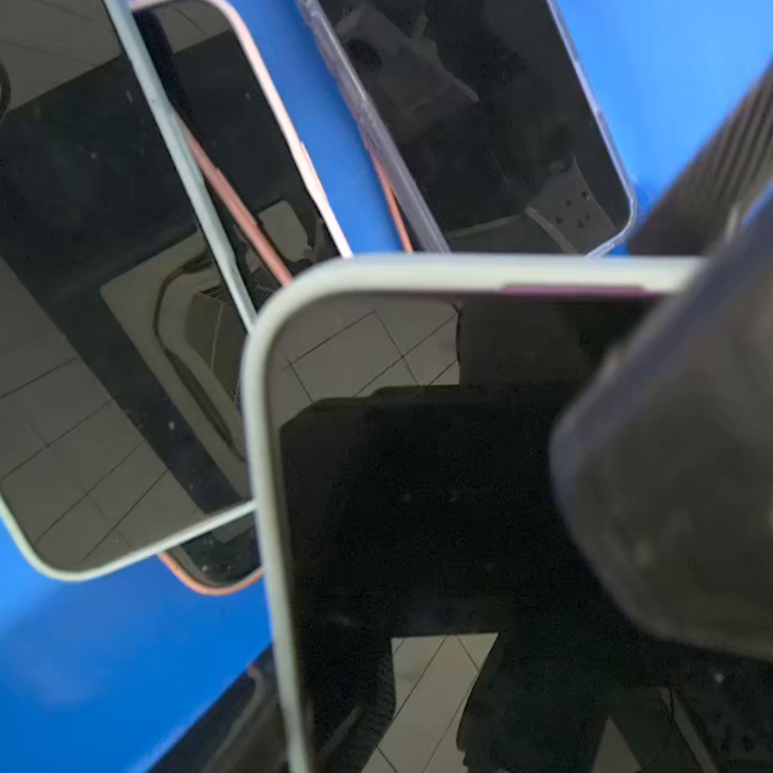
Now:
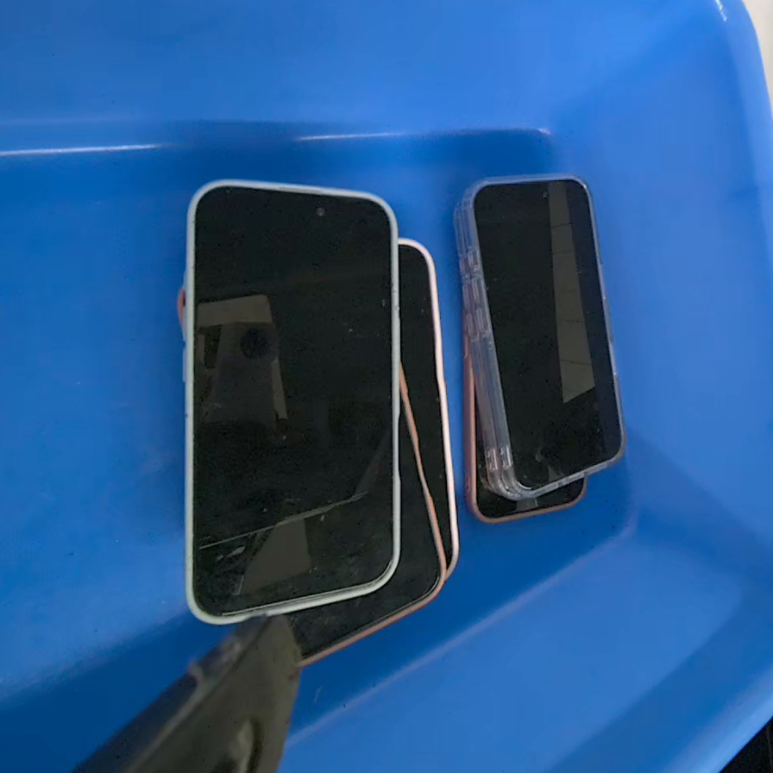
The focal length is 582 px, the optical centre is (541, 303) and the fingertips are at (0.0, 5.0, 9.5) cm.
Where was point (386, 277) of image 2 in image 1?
[118, 56]
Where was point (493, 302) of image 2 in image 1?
[351, 49]
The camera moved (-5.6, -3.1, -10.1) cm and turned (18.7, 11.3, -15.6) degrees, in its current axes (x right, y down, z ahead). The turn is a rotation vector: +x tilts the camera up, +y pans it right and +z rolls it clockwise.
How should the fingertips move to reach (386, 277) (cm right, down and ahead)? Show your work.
In image 1: (118, 56)
Lens distortion: small
With the camera's turn undone = (118, 56) rotated by (-18.7, -11.3, 15.6) degrees = (46, 115)
Shift in x = 46 - 386 = -340 px
Pixels from centre = 46 - 541 = -495 px
Depth = (focal length * move right - pixels from centre * move ahead) / shift = (582 * (-5.6) - (-495) * (-10.1)) / (-340) = (-3259.2 - 4999.5) / (-340) = -8258.7 / (-340) = 24.3 cm
Right of the camera = (x - centre x) * depth / focal length = (386 - 541) * 24.3 / 582 = -6.5 cm
Down from the camera = (y - centre y) * depth / focal length = (277 - 303) * 24.3 / 582 = -1.1 cm
Offset = (right, down, depth) - fingertips = (-6.5, -1.1, 24.3) - (0.0, 5.0, 9.5) = (-6.5, -6.1, 14.8) cm
Is that point where the fingertips would close? no
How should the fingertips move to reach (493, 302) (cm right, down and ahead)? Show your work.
In image 1: (351, 49)
Lens distortion: small
With the camera's turn undone = (351, 49) rotated by (-18.7, -11.3, 15.6) degrees = (292, 187)
Shift in x = 292 - 493 = -201 px
Pixels from centre = 292 - 541 = -249 px
Depth = (focal length * move right - pixels from centre * move ahead) / shift = (582 * (-5.6) - (-249) * (-10.1)) / (-201) = (-3259.2 - 2514.9) / (-201) = -5774.1 / (-201) = 28.7 cm
Right of the camera = (x - centre x) * depth / focal length = (493 - 541) * 28.7 / 582 = -2.4 cm
Down from the camera = (y - centre y) * depth / focal length = (302 - 303) * 28.7 / 582 = 0.0 cm
Offset = (right, down, depth) - fingertips = (-2.4, 0.0, 28.7) - (0.0, 5.0, 9.5) = (-2.4, -5.0, 19.2) cm
Is that point where the fingertips would close? no
